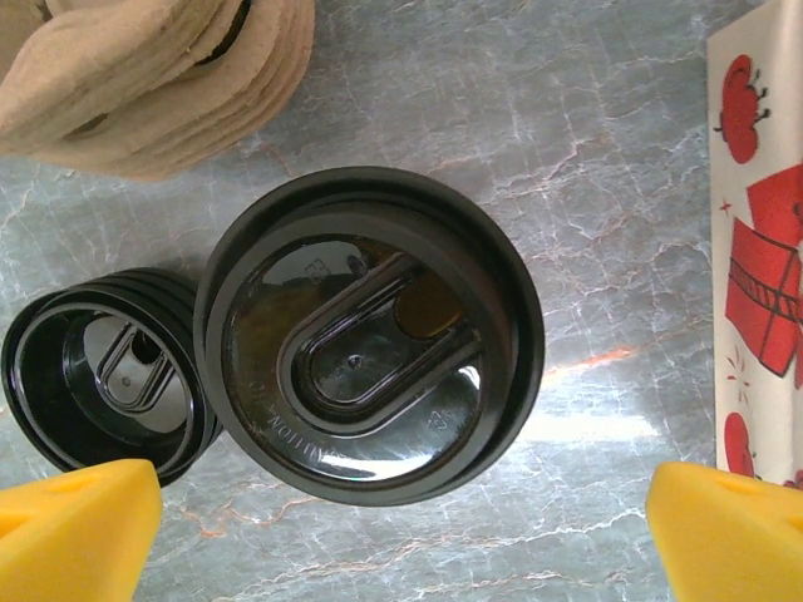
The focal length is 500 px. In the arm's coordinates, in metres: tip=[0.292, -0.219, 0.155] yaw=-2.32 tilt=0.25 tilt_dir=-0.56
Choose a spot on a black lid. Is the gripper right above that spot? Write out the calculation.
Black lid: at (370, 364)
Where the gripper would land: (407, 430)
Offset right in the image ≈ -0.009 m
Offset up in the image ≈ 0.015 m
Image right, in the arm's axes = (cos(yaw), sin(yaw)) = (cos(-2.32), sin(-2.32)) = (-0.681, -0.732)
Image up, in the arm's axes = (-sin(yaw), cos(yaw)) = (0.732, -0.681)
Move = offset right × image right + offset up × image up = -0.009 × (-0.681, -0.732) + 0.015 × (0.732, -0.681) = (0.017, -0.004) m
Target = tip + move = (0.292, -0.219) + (0.017, -0.004) = (0.309, -0.223) m
Distance to move = √(0.017² + (-0.004)²) = 0.017 m
Lined up (within 0.02 m)? 0.017 < 0.02, so yes
